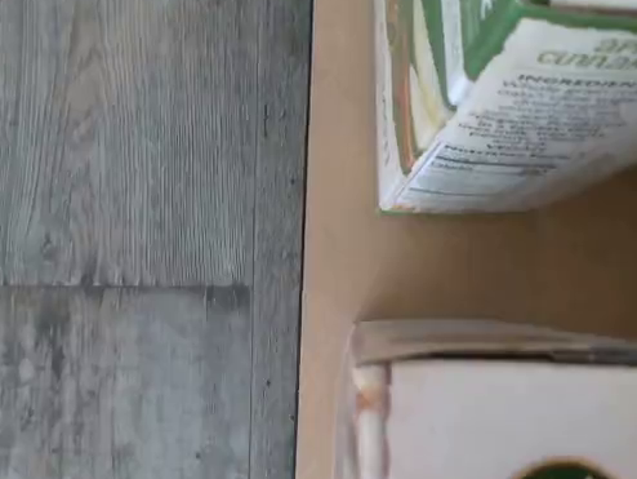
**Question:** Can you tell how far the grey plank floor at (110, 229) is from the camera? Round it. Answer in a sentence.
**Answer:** In camera coordinates, the grey plank floor at (110, 229) has a depth of 39 cm.

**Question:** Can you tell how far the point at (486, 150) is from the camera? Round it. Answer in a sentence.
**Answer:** In camera coordinates, the point at (486, 150) has a depth of 19 cm.

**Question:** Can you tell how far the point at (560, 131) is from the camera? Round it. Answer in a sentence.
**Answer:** In camera coordinates, the point at (560, 131) has a depth of 17 cm.

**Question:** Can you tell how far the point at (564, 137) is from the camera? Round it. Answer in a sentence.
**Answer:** In camera coordinates, the point at (564, 137) has a depth of 17 cm.

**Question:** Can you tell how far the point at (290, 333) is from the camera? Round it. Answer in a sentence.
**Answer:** In camera coordinates, the point at (290, 333) has a depth of 38 cm.

